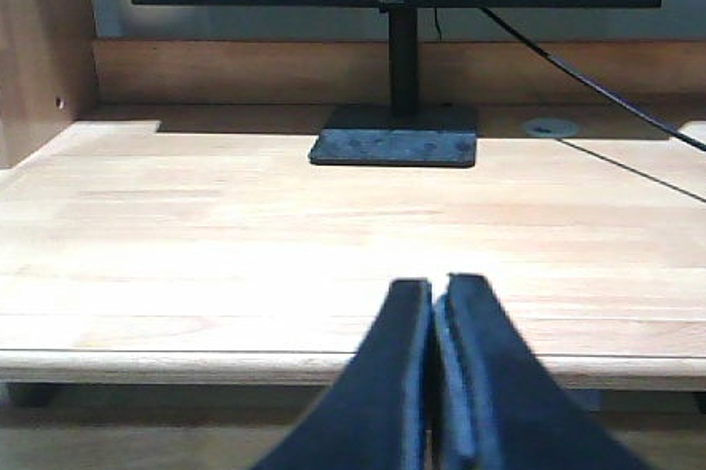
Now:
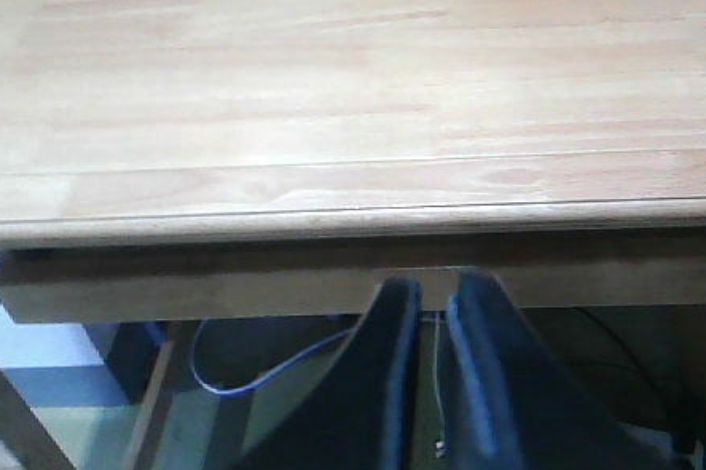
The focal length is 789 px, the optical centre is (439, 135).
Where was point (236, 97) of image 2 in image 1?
[246, 264]
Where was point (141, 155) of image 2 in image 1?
[153, 303]
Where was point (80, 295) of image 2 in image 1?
[67, 442]
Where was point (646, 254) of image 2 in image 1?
[619, 424]
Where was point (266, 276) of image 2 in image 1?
[253, 430]
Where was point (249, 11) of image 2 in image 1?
[264, 204]
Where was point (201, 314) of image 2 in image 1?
out of view
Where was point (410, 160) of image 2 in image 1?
hidden
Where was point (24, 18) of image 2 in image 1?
[63, 200]
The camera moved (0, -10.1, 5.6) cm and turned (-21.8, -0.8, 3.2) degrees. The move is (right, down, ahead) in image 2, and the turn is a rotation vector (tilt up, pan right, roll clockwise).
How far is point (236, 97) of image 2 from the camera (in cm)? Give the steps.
In image 1: (246, 264)
Lens distortion: small
Corrected for the turn = (246, 264) rotated by (21.8, 0.8, -3.2) degrees = (255, -29)
Shift in y = -29 - 97 = -126 px
Pixels from centre = -29 - 135 = -164 px
Depth = (focal length · move down - pixels from centre · move ahead) / shift = (789 · (-10.1) - (-164) · 5.6) / (-126) = (-7968.9 - (-918.4)) / (-126) = -7050.5 / (-126) = 56.0 cm
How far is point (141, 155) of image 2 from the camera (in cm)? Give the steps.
In image 1: (153, 303)
Lens distortion: small
Corrected for the turn = (153, 303) rotated by (21.8, 0.8, -3.2) degrees = (170, 14)
Shift in y = 14 - 155 = -141 px
Pixels from centre = 14 - 135 = -121 px
Depth = (focal length · move down - pixels from centre · move ahead) / shift = (789 · (-10.1) - (-121) · 5.6) / (-141) = (-7968.9 - (-677.6)) / (-141) = -7291.3 / (-141) = 51.7 cm
